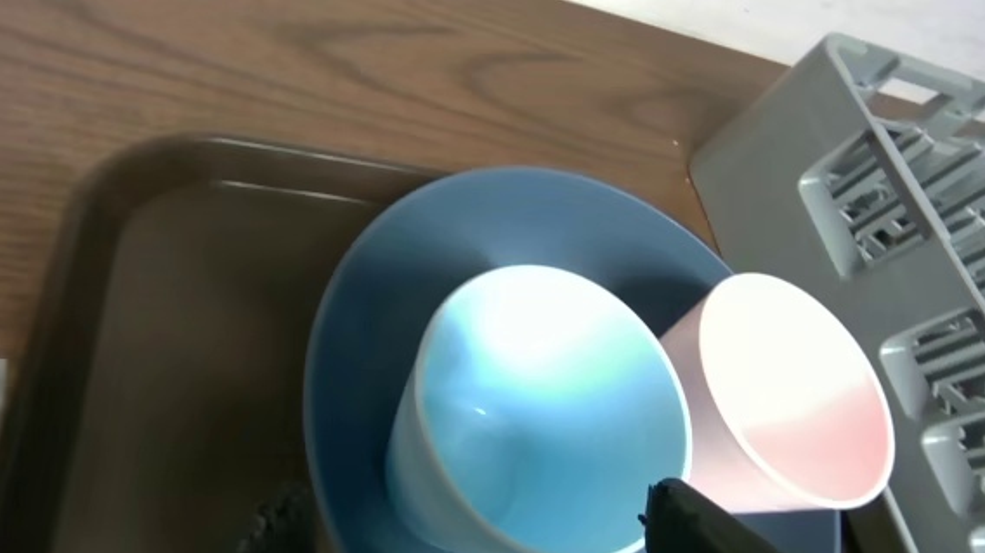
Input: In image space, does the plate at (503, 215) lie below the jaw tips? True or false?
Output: False.
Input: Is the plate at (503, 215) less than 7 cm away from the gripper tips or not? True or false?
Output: False.
